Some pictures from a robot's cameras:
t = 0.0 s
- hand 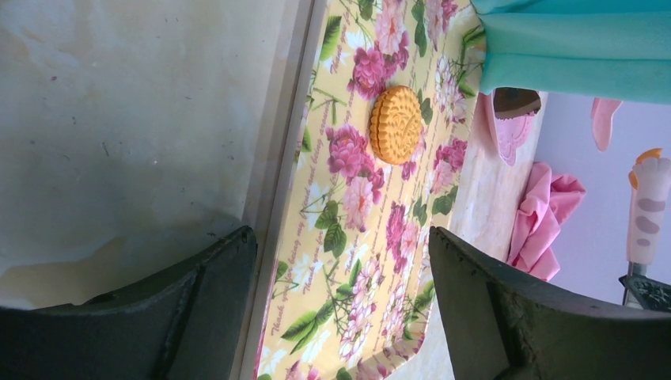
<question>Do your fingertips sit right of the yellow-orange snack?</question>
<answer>no</answer>
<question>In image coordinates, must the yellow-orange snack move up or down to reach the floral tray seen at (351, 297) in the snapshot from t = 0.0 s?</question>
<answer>down</answer>
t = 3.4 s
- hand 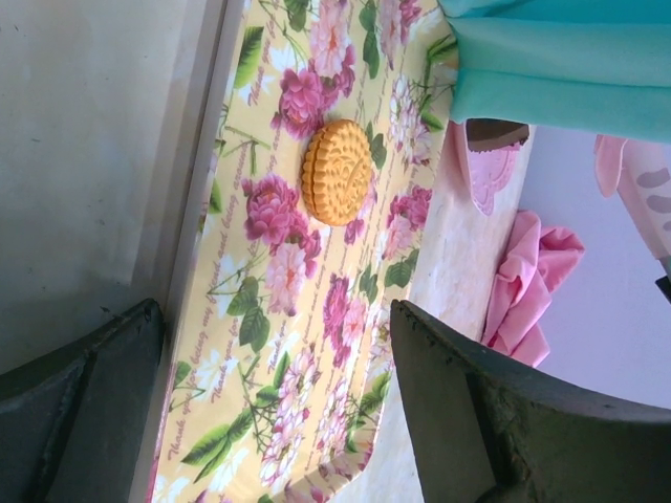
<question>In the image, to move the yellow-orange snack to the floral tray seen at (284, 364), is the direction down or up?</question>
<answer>down</answer>
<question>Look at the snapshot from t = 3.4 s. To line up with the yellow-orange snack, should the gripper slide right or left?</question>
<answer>right</answer>
